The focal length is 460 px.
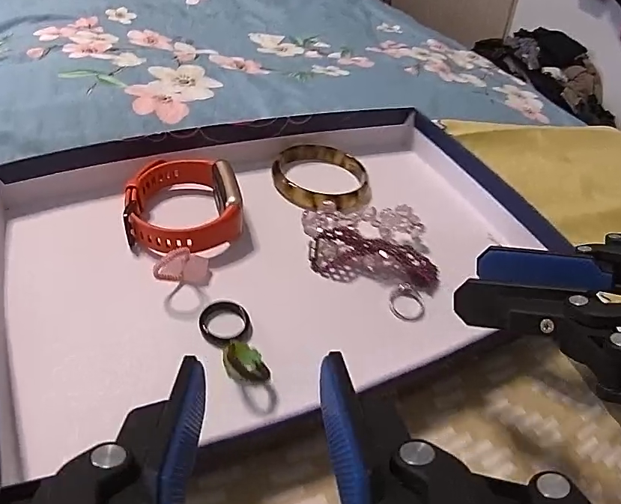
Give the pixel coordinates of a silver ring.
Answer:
(407, 305)

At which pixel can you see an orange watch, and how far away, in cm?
(182, 210), 25.4 cm

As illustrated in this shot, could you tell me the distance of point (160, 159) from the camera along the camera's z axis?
0.845 feet

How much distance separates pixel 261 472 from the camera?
157 mm

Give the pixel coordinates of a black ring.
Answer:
[227, 324]

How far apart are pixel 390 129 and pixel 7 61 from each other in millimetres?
502

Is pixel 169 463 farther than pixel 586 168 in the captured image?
No

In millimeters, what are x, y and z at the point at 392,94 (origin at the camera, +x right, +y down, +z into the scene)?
(122, -226, 635)

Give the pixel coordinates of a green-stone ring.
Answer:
(247,365)

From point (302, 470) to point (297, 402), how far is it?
3.0 centimetres

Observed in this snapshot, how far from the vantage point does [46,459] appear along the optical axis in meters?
0.139

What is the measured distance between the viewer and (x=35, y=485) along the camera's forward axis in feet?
0.216

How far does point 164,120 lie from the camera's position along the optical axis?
1.467 feet

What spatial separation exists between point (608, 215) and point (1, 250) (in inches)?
17.21

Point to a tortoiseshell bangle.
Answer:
(320, 177)

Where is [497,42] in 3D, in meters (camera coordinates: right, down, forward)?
(0.769, -0.832, 1.614)

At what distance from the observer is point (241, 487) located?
15.1 centimetres

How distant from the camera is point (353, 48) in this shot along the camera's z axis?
828 millimetres

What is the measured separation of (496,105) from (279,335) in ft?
2.175

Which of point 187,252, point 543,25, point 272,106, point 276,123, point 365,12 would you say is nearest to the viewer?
point 187,252

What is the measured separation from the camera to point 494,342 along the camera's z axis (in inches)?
7.82

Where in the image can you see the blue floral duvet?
(122,38)

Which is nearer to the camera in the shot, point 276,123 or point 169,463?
point 169,463
